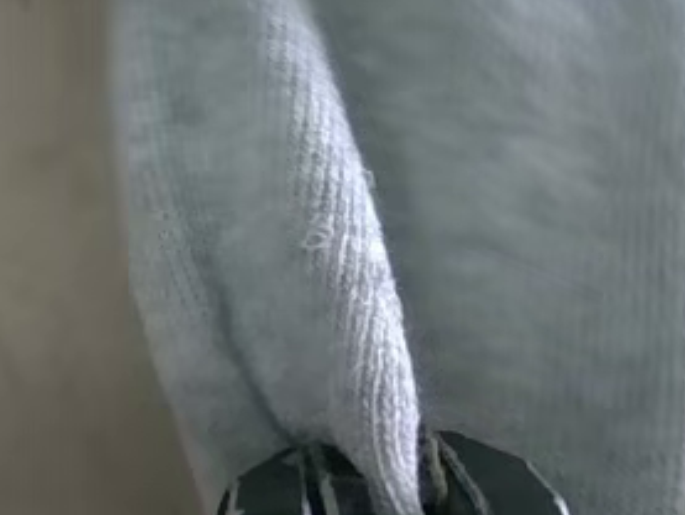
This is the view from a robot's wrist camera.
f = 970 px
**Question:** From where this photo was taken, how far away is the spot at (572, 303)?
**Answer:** 103 millimeters

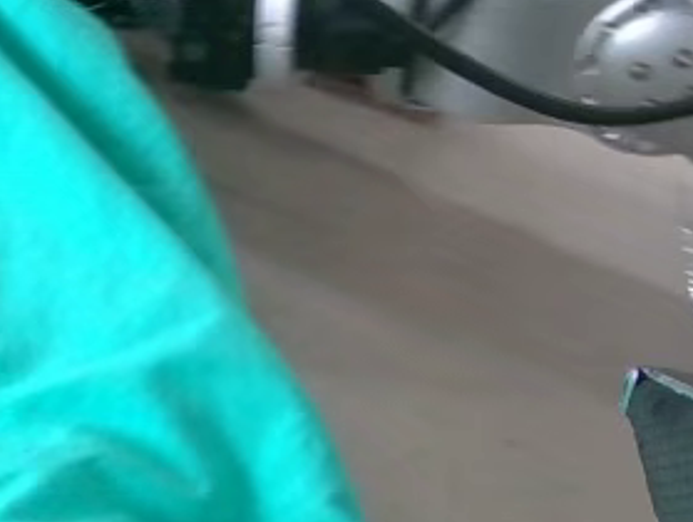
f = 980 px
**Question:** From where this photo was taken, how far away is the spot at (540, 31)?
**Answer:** 306 millimeters

